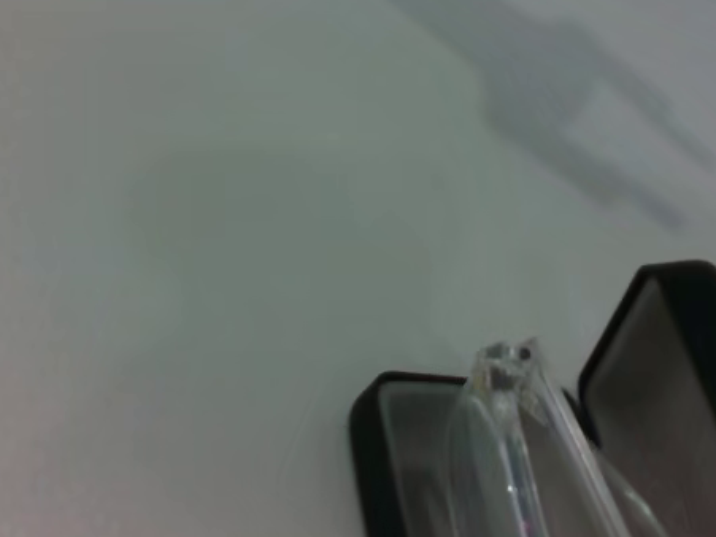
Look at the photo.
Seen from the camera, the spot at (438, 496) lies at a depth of 9.7 inches.
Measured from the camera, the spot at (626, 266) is 13.5 inches away.
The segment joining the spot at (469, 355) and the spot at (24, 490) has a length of 5.2 inches.
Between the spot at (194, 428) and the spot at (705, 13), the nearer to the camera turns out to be the spot at (194, 428).
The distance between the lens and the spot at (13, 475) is 7.8 inches.
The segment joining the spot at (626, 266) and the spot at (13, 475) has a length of 8.9 inches.
